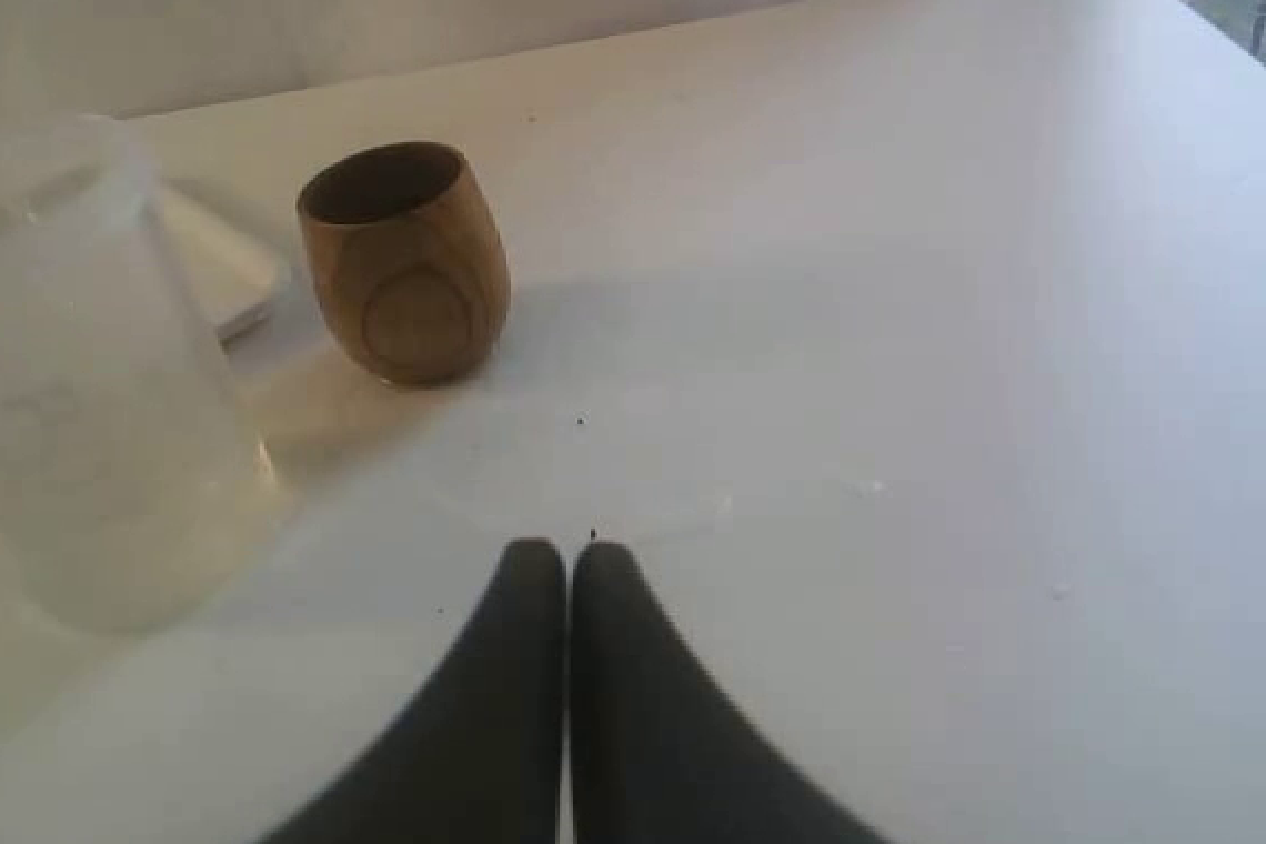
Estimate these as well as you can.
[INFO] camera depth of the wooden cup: 42.4 cm
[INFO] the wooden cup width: 7.8 cm
